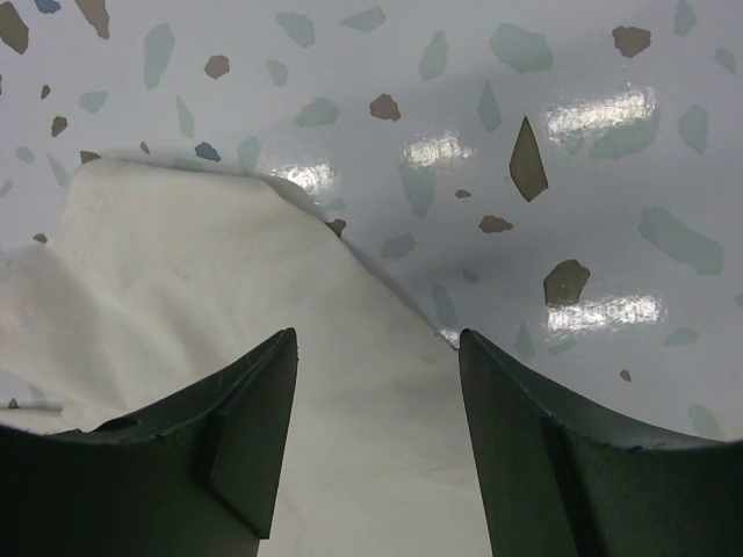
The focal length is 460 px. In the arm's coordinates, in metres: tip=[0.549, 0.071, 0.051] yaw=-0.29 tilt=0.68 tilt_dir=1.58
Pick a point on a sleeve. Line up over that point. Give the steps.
Sleeve: pixel (199, 291)
Spot straight below the gripper: (397, 311)
Gap right in the image ≈ -0.089 m
Gap up in the image ≈ 0.004 m
Image right, in the arm's axes = (cos(yaw), sin(yaw)) = (cos(-0.29), sin(-0.29)) = (0.958, -0.286)
Image up, in the arm's axes = (-sin(yaw), cos(yaw)) = (0.286, 0.958)
Move = gap right × image right + gap up × image up = -0.089 × (0.958, -0.286) + 0.004 × (0.286, 0.958) = (-0.084, 0.029) m
New position = tip + move = (0.549, 0.071) + (-0.084, 0.029) = (0.465, 0.100) m
Distance to move = √((-0.084)² + 0.029²) = 0.089 m
Already lined up (within 0.02 m)? 0.089 ≥ 0.02, so no
